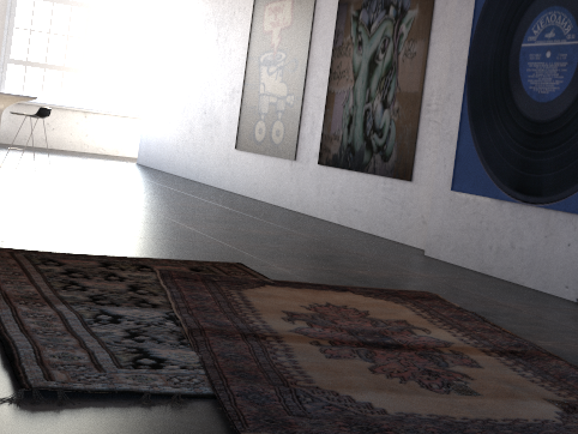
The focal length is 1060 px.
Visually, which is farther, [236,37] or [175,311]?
[236,37]

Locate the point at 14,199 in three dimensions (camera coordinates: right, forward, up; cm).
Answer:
(-239, 966, 16)

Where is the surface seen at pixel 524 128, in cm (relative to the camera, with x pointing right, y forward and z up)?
(174, 770, 65)

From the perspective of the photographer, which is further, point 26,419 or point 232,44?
point 232,44

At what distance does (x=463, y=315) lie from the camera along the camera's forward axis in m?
5.60

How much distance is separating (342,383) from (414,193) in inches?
241

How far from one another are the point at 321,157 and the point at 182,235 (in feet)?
12.4

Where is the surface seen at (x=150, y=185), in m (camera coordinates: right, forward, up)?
(-1.77, 13.98, 0.42)

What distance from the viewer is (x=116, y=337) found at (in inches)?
164

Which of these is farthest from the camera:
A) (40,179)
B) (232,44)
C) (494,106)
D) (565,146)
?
(232,44)

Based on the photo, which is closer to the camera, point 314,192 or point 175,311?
point 175,311

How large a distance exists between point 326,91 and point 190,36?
6.10m

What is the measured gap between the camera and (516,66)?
25.8 feet

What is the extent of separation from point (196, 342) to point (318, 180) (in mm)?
7771

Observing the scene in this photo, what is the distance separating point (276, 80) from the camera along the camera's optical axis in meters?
13.4

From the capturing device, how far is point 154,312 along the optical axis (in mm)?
4756

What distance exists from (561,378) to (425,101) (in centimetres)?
569

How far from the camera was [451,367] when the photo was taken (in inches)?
166

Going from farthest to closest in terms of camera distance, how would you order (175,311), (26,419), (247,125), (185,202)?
(247,125), (185,202), (175,311), (26,419)

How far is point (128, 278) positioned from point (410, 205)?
454 centimetres

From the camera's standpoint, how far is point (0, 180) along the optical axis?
38.4ft

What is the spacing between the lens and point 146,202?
1115cm

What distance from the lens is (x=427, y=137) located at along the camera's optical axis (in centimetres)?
958
